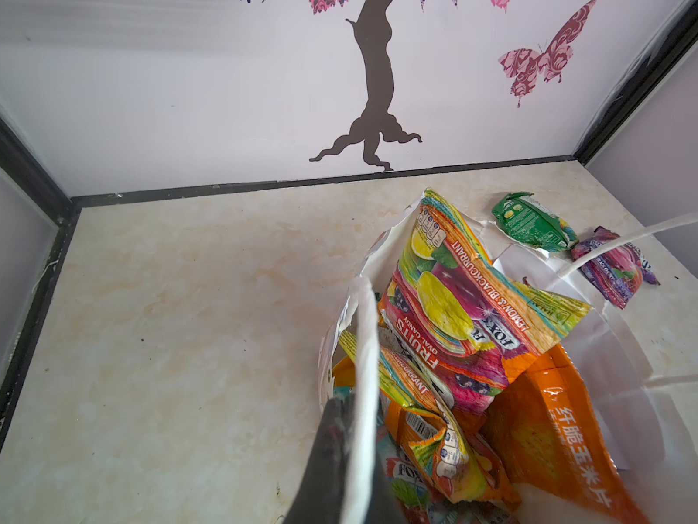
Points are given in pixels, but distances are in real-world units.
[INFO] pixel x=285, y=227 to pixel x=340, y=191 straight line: 142 mm.
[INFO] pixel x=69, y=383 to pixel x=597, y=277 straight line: 820 mm.
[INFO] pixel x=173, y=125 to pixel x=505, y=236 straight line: 519 mm.
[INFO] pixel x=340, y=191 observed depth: 595 mm.
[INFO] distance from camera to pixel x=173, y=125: 473 mm.
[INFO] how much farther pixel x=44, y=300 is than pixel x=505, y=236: 180 mm.
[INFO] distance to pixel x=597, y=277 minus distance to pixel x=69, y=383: 177 mm.
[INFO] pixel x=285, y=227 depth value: 528 mm.
